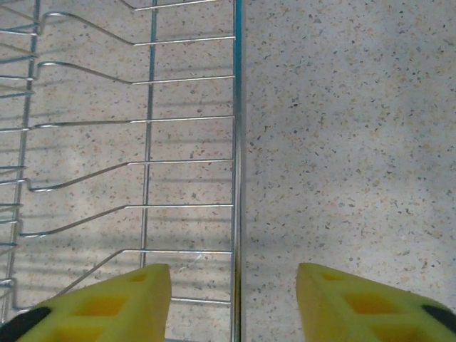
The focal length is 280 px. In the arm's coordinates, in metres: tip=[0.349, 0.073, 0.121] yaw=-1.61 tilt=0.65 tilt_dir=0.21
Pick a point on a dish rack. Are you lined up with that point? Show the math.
Dish rack: pixel (18, 88)
Where the gripper would land if lowered vertically: (261, 247)
Offset right in the picture: about -0.227 m
Offset up in the picture: about 0.146 m
Picture right, in the arm's axes = (cos(yaw), sin(yaw)) = (cos(-1.61), sin(-1.61)) = (-0.039, -0.999)
Picture up, in the arm's axes = (-sin(yaw), cos(yaw)) = (0.999, -0.039)
Move = offset right * picture right + offset up * picture up = -0.227 * (-0.039, -0.999) + 0.146 * (0.999, -0.039) = (0.155, 0.221) m
Goal = tip + move = (0.349, 0.073) + (0.155, 0.221) = (0.504, 0.294) m
Distance to move = sqrt(0.155^2 + 0.221^2) = 0.270 m
Lined up (within 0.02 m)? 0.270 >= 0.02, so no
